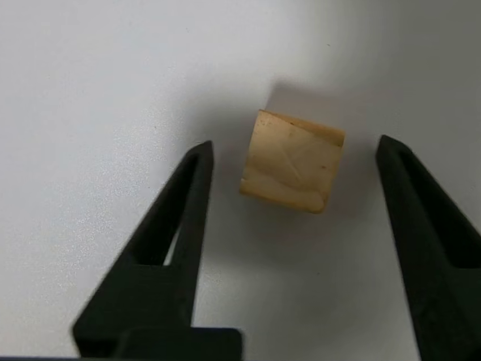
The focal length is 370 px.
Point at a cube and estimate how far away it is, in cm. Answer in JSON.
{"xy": [292, 160], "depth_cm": 10.4}
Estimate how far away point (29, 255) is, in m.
0.140
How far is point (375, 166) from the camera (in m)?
0.129
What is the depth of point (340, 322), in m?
0.135
